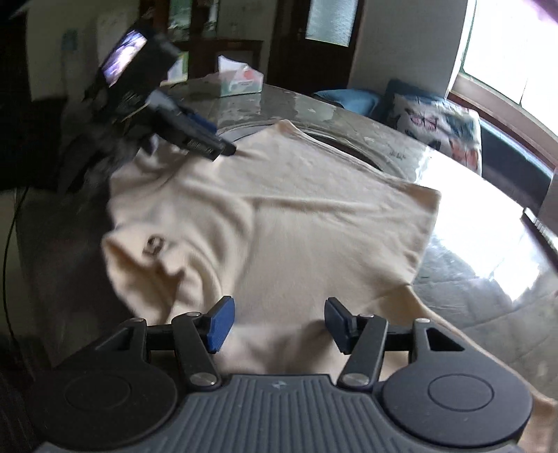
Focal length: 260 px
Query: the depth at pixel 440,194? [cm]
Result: 28.9
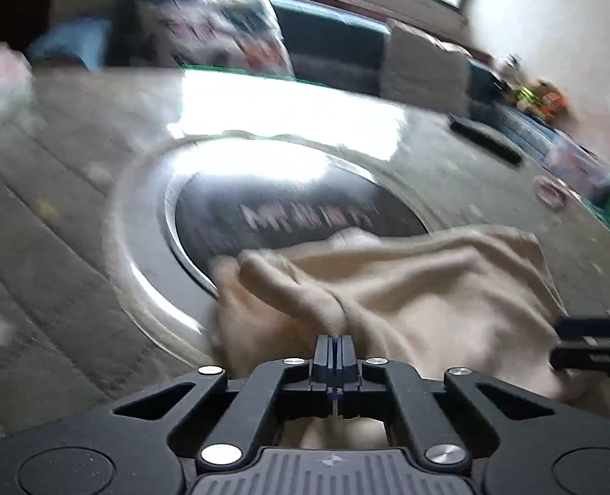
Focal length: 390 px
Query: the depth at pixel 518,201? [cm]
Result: 48.0
